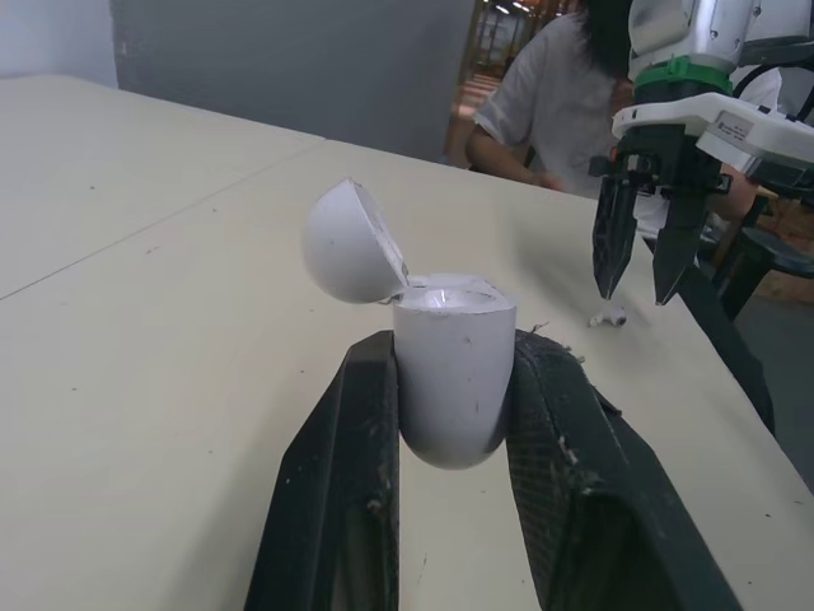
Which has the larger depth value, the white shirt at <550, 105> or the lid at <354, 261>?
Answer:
the white shirt
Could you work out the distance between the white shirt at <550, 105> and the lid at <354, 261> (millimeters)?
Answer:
Straight line: 979 mm.
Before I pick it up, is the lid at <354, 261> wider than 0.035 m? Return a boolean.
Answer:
False
